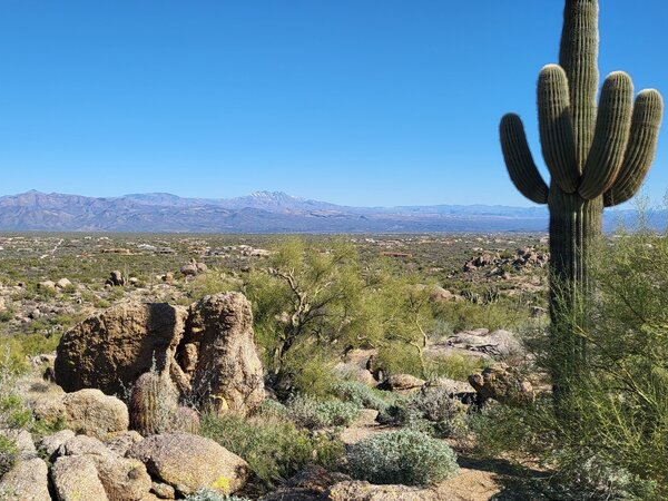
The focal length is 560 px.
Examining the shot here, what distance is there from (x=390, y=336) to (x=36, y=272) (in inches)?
1372

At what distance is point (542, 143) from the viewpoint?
8656 mm

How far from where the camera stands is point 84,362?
852 cm

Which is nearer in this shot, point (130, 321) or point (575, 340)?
point (575, 340)

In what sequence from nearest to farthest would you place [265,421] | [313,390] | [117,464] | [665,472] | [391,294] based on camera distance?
1. [665,472]
2. [117,464]
3. [265,421]
4. [313,390]
5. [391,294]

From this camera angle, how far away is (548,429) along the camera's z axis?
236 inches

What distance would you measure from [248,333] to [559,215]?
5020mm

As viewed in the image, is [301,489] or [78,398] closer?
[301,489]

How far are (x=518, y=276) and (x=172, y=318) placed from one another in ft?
119

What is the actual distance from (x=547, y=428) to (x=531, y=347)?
45.8 inches

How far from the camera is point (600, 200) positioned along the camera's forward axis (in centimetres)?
827

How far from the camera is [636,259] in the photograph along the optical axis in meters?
5.32

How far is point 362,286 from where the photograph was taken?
13015mm

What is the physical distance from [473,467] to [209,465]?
10.6 feet

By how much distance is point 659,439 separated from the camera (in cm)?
398

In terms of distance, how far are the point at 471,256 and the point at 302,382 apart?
182 feet

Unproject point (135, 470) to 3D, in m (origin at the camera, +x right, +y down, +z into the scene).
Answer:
(-1.90, 2.11, 5.24)

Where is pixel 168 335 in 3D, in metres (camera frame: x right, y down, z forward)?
(-2.54, 1.31, 8.45)

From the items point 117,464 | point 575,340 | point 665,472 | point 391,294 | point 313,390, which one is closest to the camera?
point 665,472

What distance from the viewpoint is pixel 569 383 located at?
5688mm

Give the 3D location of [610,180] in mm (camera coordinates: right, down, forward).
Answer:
(3858, -973, 8140)

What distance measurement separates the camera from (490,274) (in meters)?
43.5

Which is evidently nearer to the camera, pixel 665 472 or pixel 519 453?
pixel 665 472
